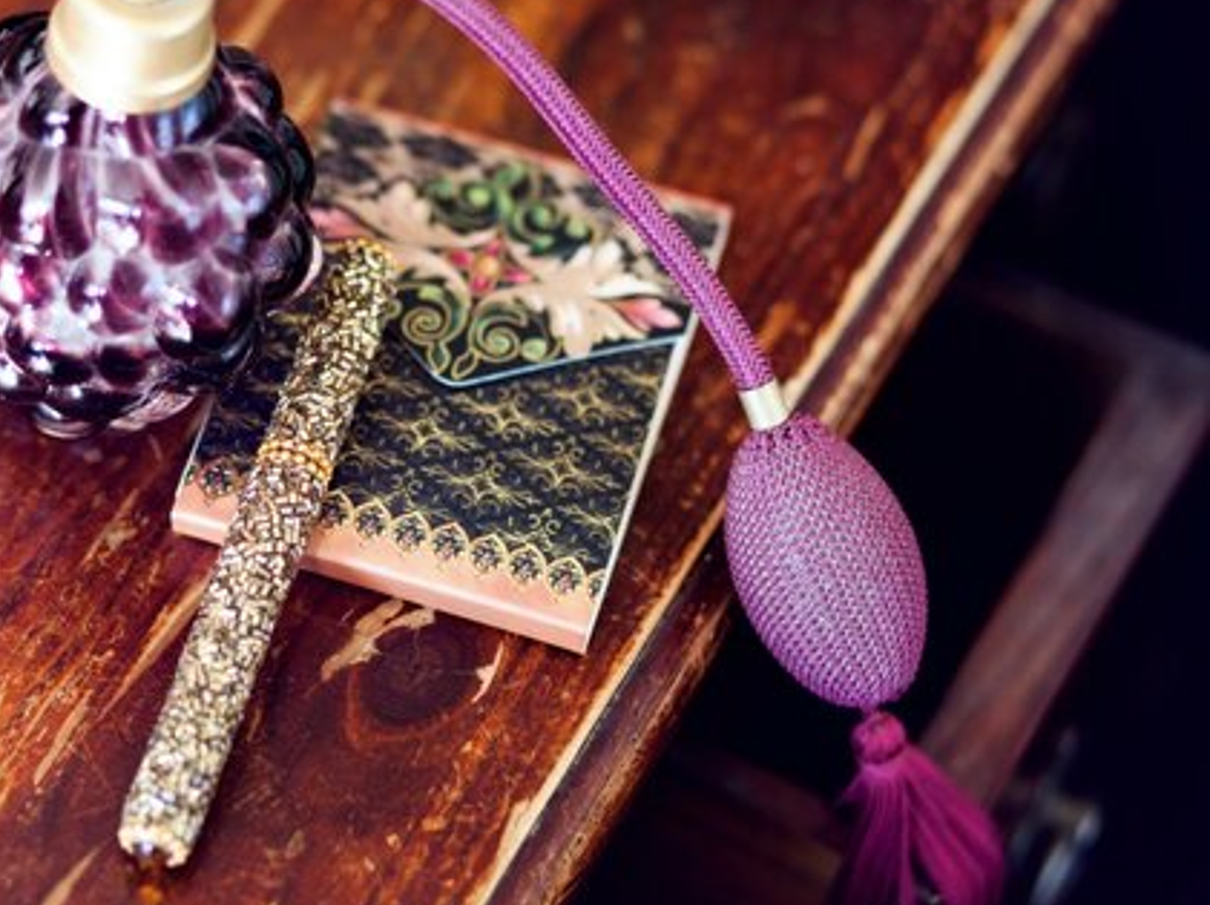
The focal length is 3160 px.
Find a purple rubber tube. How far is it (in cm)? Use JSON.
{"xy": [538, 93], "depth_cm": 57.6}
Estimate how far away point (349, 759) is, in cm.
58.8
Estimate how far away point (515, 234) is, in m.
0.656
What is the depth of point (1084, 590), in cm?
72.4
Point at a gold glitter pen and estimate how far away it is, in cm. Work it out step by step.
Location: (260, 564)
Edges: (145, 863), (375, 248)
Span in pixels = √((375 − 145)² + (863 − 248)²) = 657 px
True span ≈ 12.1 cm
Distance from the camera = focal length × true span ÷ span in pixels = 3160 × 12.1 ÷ 657 = 58.2 cm
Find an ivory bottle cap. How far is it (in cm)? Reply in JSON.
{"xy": [139, 4], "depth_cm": 53.9}
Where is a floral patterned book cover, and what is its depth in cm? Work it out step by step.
Location: (478, 380)
Edges: (444, 610), (507, 145)
Span in pixels = √((507 − 444)² + (610 − 145)²) = 469 px
True span ≈ 9.4 cm
Distance from the camera = focal length × true span ÷ span in pixels = 3160 × 9.4 ÷ 469 = 63.3 cm
